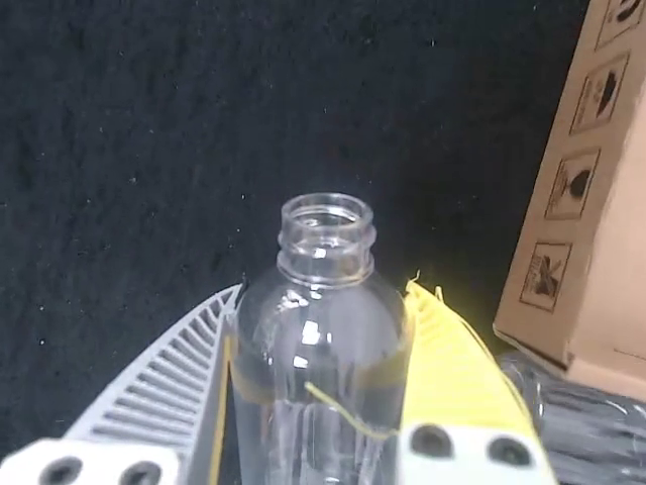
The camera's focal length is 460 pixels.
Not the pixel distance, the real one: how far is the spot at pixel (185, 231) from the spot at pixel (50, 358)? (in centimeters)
Close to 7.1 cm.
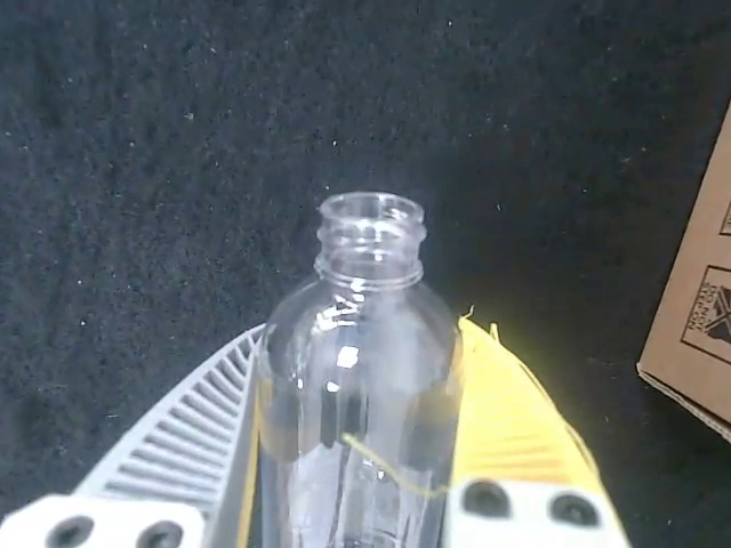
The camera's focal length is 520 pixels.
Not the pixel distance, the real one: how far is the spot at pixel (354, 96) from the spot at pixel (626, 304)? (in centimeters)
Close to 10.5 cm.
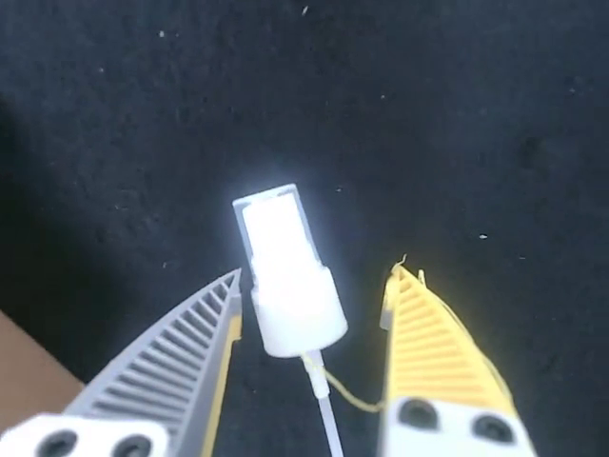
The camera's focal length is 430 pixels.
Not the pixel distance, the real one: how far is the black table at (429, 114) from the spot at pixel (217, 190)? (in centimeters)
Close to 7.2 cm.
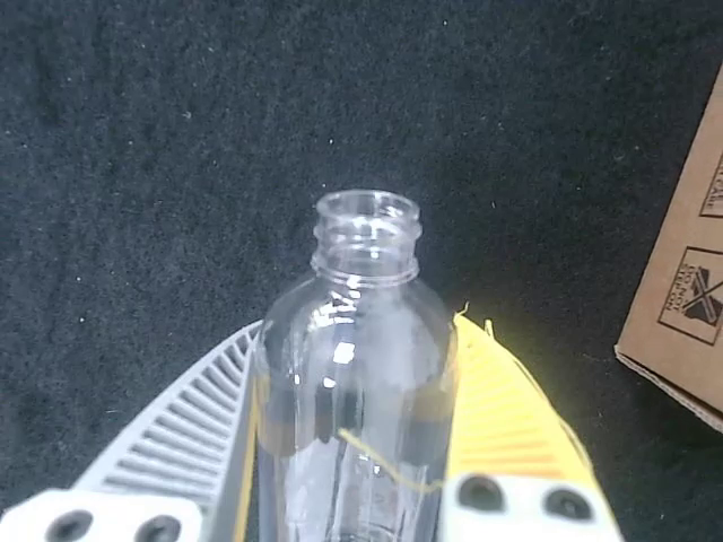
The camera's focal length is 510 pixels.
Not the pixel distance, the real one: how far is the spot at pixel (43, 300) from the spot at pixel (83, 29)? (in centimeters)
Close to 8.2 cm.
